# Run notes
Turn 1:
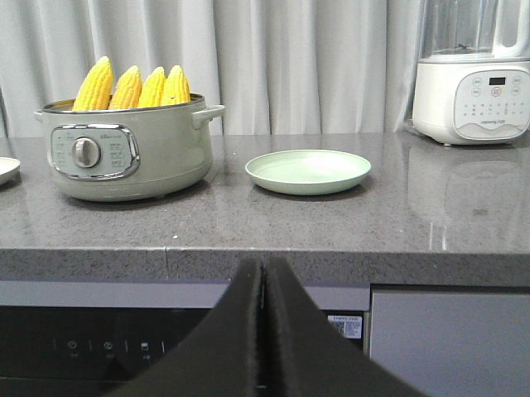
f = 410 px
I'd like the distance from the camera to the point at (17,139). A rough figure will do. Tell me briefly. About 109 centimetres.
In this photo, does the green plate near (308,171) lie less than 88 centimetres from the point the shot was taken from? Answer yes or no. yes
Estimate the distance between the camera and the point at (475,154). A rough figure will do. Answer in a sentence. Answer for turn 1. The depth is 77 centimetres.
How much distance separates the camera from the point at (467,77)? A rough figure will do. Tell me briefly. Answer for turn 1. 75 centimetres.
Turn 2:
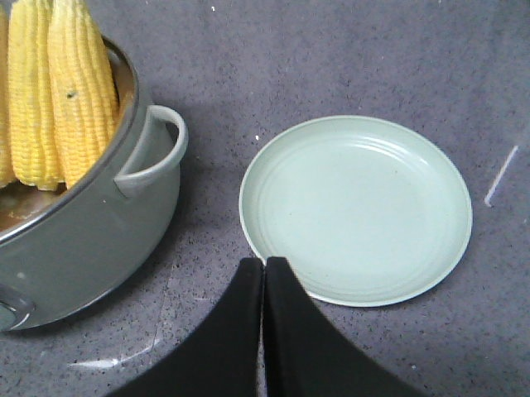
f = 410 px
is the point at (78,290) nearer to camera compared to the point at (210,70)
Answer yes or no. yes
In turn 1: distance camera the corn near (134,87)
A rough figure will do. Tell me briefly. 69 centimetres from the camera.
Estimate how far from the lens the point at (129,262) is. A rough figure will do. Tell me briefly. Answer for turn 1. Around 46 centimetres.
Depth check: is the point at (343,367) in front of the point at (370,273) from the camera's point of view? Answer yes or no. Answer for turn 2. yes
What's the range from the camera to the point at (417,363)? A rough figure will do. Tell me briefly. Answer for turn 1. Close to 48 centimetres.
